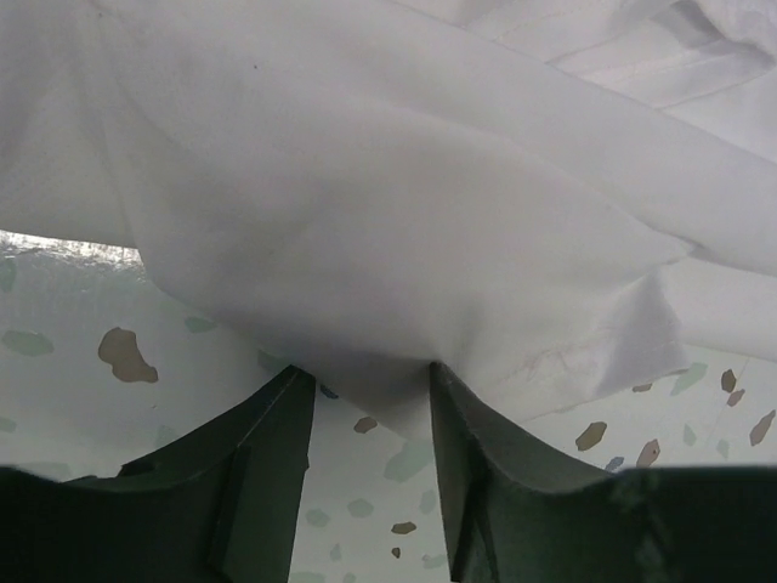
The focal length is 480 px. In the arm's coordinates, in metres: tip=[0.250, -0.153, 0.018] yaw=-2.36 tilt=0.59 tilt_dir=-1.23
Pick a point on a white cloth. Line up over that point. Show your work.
White cloth: pixel (390, 187)
Spot straight below the gripper: (366, 366)
Offset right in the image ≈ 0.007 m
Offset up in the image ≈ 0.057 m
Image right, in the arm's axes = (cos(yaw), sin(yaw)) = (cos(-2.36), sin(-2.36)) = (-0.710, -0.704)
Image up, in the arm's axes = (-sin(yaw), cos(yaw)) = (0.704, -0.710)
Move = offset right × image right + offset up × image up = 0.007 × (-0.710, -0.704) + 0.057 × (0.704, -0.710) = (0.035, -0.045) m
Target = tip + move = (0.250, -0.153) + (0.035, -0.045) = (0.285, -0.198) m
Length of the move = √(0.035² + (-0.045)²) = 0.057 m
Lined up before moving (within 0.02 m)? 0.057 ≥ 0.02, so no
